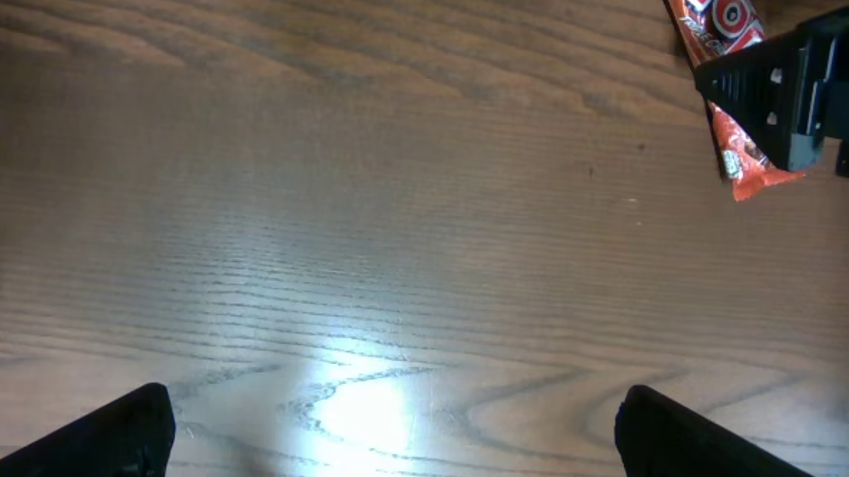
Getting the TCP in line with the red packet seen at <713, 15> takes 19.0cm right and 7.5cm up.
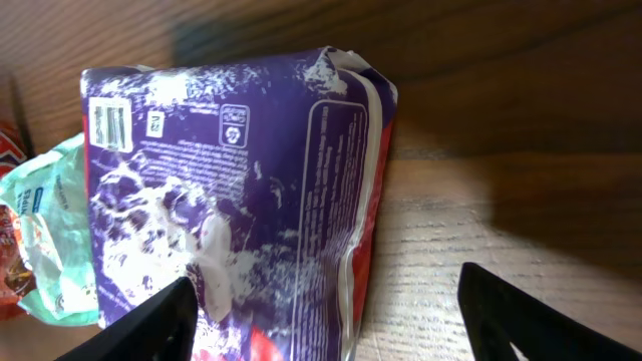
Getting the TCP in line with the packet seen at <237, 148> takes 2.2cm left and 4.2cm up.
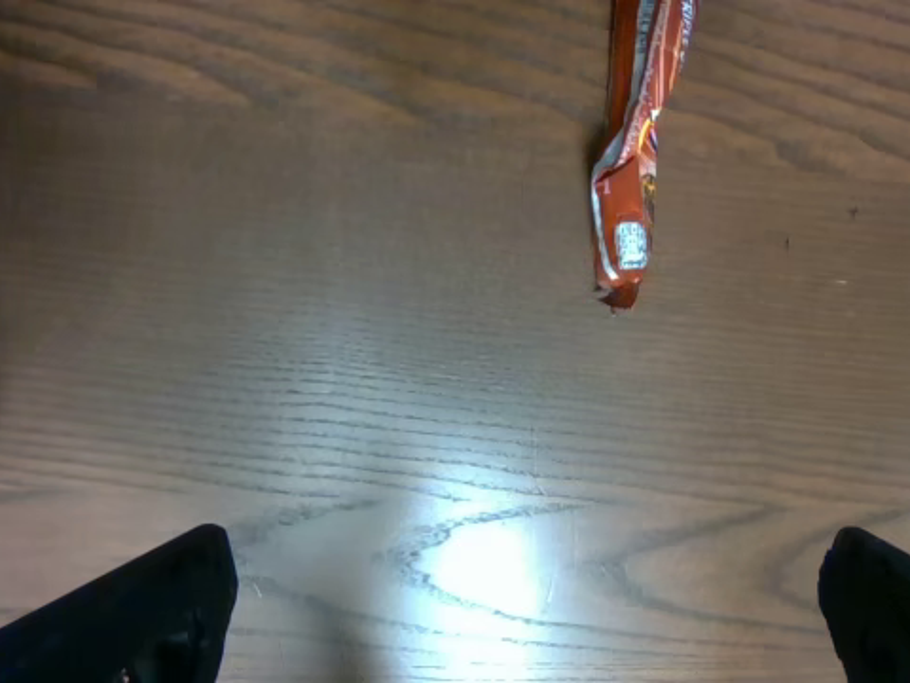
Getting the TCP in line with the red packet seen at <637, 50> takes 4.7cm right and 6.9cm up.
